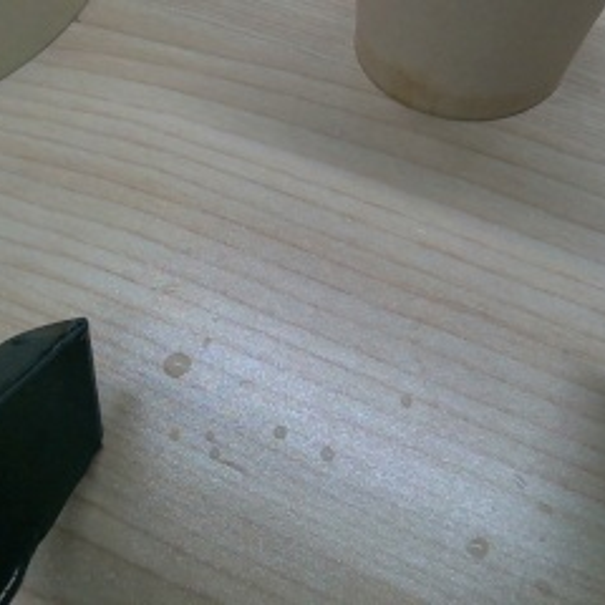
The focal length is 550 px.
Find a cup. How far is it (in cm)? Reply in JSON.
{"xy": [465, 56], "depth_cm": 11.5}
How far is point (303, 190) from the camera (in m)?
0.122
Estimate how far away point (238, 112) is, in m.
0.132
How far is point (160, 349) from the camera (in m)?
0.106
